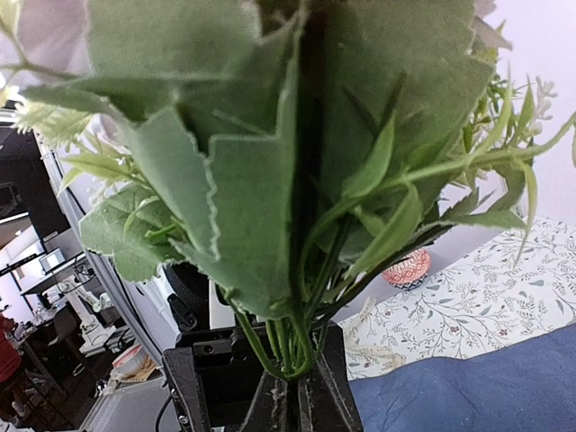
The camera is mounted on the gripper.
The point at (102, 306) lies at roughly 107.6 cm from the camera.
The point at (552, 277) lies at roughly 40.8 cm from the camera.
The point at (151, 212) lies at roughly 7.6 cm from the camera.
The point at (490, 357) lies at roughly 35.2 cm from the camera.
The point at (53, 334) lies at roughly 245.1 cm from the camera.
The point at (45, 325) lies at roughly 241.8 cm from the camera.
